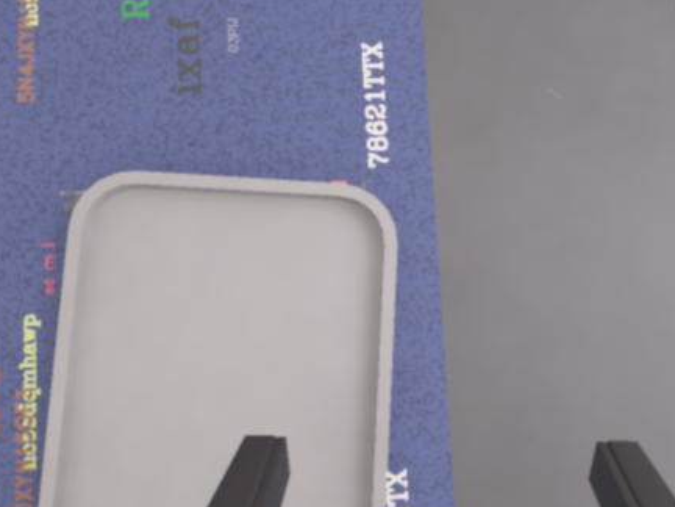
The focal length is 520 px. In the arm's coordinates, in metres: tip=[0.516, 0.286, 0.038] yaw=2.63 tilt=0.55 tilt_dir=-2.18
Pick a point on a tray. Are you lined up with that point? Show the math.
Tray: pixel (207, 366)
Going straight down, the gripper lands at: (408, 406)
Error right in the image ≈ -0.096 m
Error up in the image ≈ 0.017 m
Image right, in the arm's axes = (cos(yaw), sin(yaw)) = (cos(2.63), sin(2.63)) = (-0.872, 0.490)
Image up, in the arm's axes = (-sin(yaw), cos(yaw)) = (-0.490, -0.872)
Move = error right · image right + error up · image up = -0.096 · (-0.872, 0.490) + 0.017 · (-0.490, -0.872) = (0.075, -0.062) m
Target = tip + move = (0.516, 0.286) + (0.075, -0.062) = (0.591, 0.224) m
Distance to move = √(0.075² + (-0.062)²) = 0.097 m
Lined up (within 0.02 m)? 0.097 ≥ 0.02, so no
